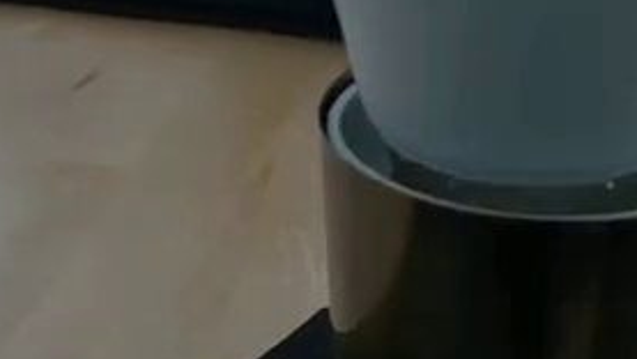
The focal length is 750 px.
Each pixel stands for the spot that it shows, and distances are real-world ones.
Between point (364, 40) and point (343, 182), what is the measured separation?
1.3 cm

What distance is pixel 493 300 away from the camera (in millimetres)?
62

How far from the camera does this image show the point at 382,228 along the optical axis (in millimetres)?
65

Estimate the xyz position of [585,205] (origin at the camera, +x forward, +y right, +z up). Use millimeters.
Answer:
(62, 23, -2)

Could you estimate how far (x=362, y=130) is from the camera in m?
0.071

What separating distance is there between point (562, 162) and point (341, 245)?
2.3 centimetres

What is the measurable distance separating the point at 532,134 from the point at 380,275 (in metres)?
0.019

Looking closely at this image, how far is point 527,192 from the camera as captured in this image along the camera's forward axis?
0.204ft

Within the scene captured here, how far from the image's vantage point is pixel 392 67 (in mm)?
62

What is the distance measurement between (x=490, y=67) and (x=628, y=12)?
1.1 cm

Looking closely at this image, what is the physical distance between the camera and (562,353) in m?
0.063

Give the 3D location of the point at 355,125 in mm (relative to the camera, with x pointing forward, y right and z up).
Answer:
(72, 4, 5)

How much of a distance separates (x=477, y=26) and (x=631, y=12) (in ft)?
0.036

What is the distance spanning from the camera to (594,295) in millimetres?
60

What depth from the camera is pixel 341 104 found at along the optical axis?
0.239 feet

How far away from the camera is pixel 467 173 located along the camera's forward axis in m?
0.063

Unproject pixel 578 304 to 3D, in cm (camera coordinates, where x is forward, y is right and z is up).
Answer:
(6.0, 2.2, -1.1)
